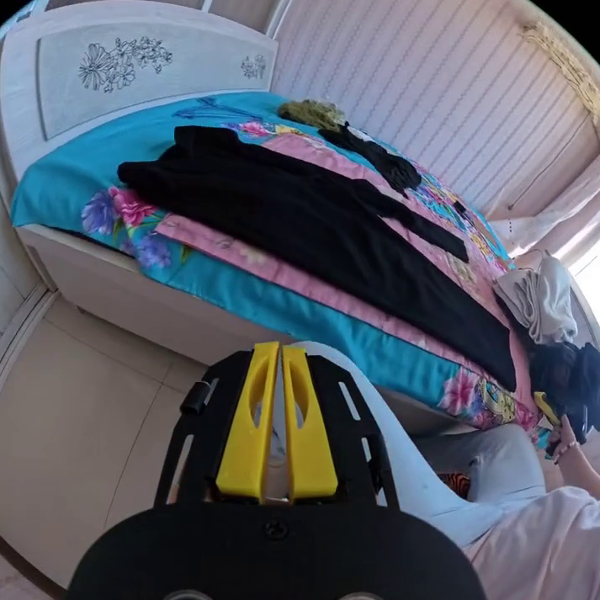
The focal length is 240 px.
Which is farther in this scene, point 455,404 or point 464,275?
point 464,275

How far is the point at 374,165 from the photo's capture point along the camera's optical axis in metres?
0.962

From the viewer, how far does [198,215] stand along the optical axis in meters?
0.344

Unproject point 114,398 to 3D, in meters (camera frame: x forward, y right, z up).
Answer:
(0.527, -0.559, -0.271)

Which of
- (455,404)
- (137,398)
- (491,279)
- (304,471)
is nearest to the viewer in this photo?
(304,471)

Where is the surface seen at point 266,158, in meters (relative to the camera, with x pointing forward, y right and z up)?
(0.526, -0.076, 0.346)

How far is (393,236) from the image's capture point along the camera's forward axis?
51.7 cm

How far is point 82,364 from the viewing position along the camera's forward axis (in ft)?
1.769

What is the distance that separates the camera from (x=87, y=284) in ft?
1.314

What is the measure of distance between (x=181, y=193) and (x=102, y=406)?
63.7cm

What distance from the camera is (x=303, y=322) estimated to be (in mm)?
368

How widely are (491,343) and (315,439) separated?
25.27 inches

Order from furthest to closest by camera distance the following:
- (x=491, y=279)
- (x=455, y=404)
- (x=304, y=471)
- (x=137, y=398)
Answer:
(x=491, y=279) > (x=137, y=398) > (x=455, y=404) > (x=304, y=471)

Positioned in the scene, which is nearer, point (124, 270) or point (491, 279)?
point (124, 270)

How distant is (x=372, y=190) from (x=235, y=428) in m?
0.683

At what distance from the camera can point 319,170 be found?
1.865 feet

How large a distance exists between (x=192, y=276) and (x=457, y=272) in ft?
2.400

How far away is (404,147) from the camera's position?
5.290 feet

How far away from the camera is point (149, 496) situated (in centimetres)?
40.3

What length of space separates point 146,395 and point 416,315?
0.743 meters

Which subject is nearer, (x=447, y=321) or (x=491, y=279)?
(x=447, y=321)

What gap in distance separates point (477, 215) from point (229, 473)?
2257mm

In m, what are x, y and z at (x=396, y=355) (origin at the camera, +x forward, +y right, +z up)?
(0.393, 0.173, -0.093)
